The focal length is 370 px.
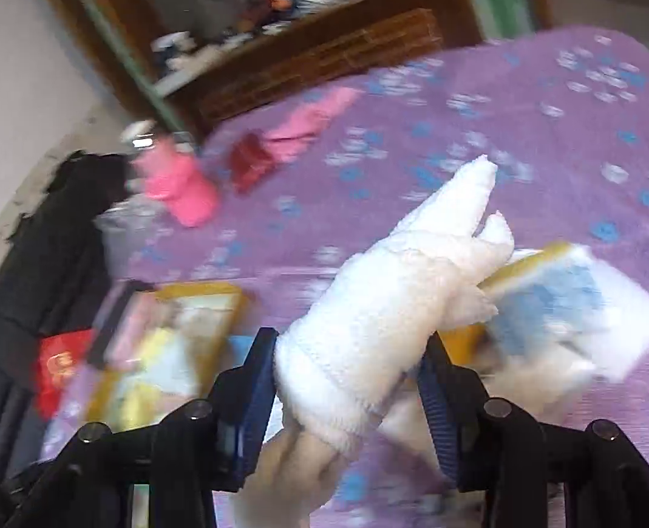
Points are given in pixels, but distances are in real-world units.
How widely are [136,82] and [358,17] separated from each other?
44.92 inches

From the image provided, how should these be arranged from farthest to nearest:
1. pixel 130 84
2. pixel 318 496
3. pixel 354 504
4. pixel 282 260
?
pixel 130 84 > pixel 282 260 > pixel 354 504 > pixel 318 496

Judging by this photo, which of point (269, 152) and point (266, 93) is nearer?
point (269, 152)

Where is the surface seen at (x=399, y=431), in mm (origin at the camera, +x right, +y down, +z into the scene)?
(52, 120, 243)

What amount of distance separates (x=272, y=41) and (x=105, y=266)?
1011 millimetres

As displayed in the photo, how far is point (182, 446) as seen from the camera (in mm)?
66

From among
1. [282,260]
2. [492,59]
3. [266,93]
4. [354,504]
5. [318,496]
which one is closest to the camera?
[318,496]

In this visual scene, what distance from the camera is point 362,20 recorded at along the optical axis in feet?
3.229

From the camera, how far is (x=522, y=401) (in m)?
0.196

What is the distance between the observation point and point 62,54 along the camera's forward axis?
4.274 ft

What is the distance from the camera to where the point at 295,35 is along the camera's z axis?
106.2cm

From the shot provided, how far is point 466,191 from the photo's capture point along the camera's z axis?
0.492 ft

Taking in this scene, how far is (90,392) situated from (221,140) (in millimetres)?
570

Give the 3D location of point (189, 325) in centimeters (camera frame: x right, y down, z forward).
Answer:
(-12.9, 6.0, 33.8)

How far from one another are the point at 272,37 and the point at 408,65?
73.1 centimetres

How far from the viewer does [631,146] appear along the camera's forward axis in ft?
0.915

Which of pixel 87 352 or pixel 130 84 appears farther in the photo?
pixel 130 84

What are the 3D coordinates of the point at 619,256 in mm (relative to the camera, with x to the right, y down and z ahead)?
(235, -1, 231)

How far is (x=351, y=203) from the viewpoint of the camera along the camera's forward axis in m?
0.433

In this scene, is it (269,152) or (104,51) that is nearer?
(269,152)

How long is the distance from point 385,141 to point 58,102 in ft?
5.627

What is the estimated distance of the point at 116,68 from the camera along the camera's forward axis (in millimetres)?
1372

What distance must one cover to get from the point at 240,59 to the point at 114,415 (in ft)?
4.031
